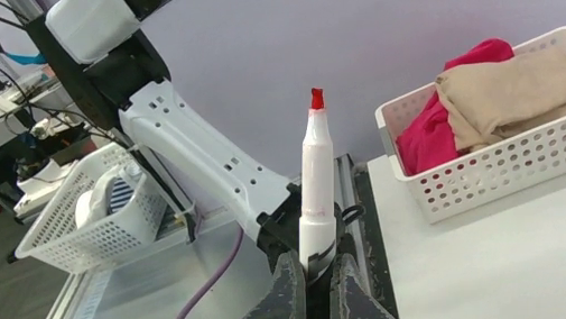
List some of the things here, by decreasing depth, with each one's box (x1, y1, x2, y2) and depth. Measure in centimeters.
white plastic basket: [16, 144, 167, 274]; 84.3 cm
red cloth: [396, 39, 513, 175]; 62.7 cm

